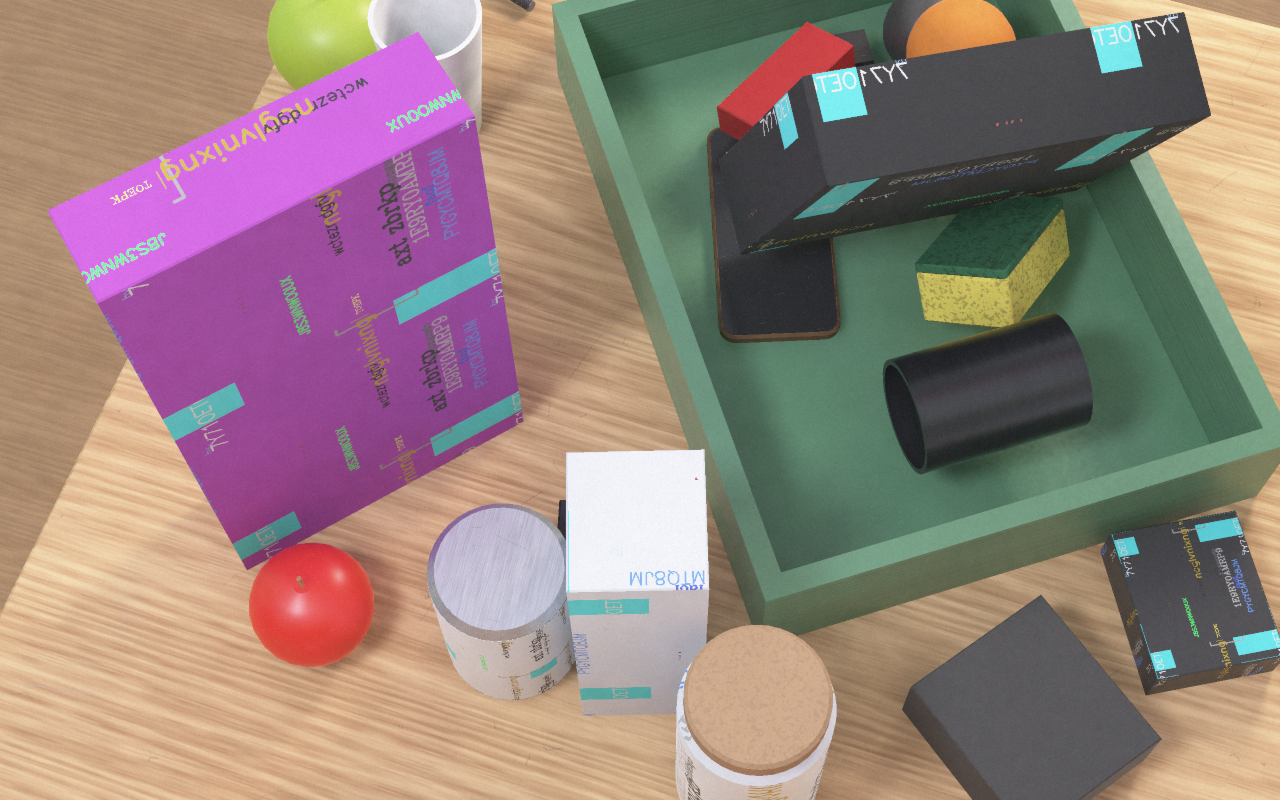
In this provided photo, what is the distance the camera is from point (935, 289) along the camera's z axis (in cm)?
109.5

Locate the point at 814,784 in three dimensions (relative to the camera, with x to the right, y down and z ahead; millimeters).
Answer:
(87, 191, 957)

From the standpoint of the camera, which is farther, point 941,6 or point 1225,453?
point 941,6

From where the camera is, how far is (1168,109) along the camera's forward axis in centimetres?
100.3

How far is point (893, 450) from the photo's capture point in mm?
1112

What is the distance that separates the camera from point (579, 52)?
1.148 metres

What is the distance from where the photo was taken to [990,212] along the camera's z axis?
1.125 meters

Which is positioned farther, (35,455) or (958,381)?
(35,455)

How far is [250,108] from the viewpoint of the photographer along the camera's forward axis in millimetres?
2275

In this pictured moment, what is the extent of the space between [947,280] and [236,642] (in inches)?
17.60

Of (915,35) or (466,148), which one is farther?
(915,35)

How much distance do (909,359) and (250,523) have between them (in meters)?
0.368

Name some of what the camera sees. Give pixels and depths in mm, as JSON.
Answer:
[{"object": "box", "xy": [1191, 602], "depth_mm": 1043}]

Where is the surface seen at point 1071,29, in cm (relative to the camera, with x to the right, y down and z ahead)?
(25.8, -22.2, 115.1)

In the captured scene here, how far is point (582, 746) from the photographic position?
104.2 cm

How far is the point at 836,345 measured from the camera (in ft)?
3.746

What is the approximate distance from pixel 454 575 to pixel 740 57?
43.5 centimetres

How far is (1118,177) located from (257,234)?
1.792ft
